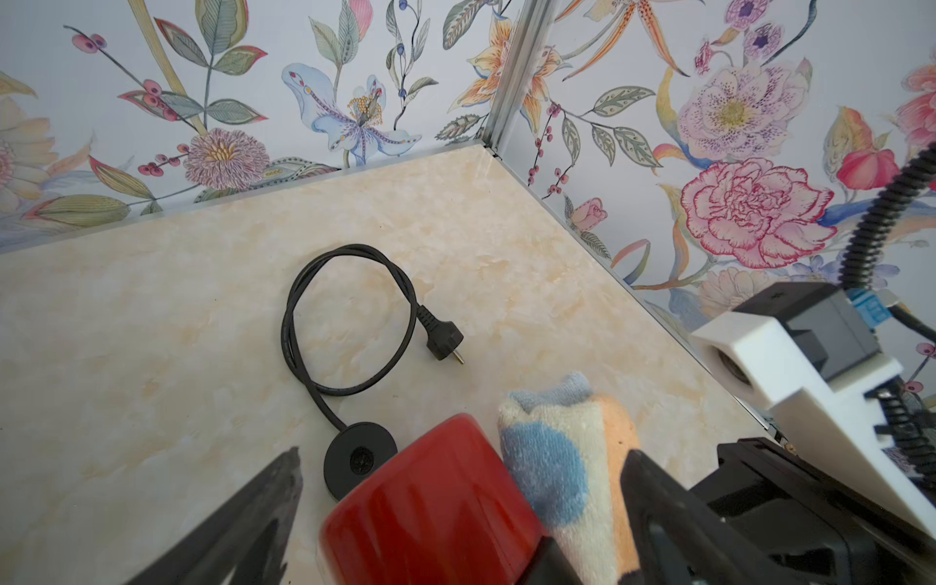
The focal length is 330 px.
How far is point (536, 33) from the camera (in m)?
0.543
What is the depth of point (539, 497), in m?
0.143
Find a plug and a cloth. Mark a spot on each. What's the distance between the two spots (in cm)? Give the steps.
Plug: at (443, 334), depth ≈ 34.6 cm
Cloth: at (567, 429), depth ≈ 14.2 cm
Gap across the image ≈ 6.7 cm
Depth gap = 34.6 − 14.2 = 20.4 cm
Straight-line distance = √(gap across the image² + depth gap²) = √(6.7² + 20.4²) = 21.5 cm
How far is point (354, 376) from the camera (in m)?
0.326
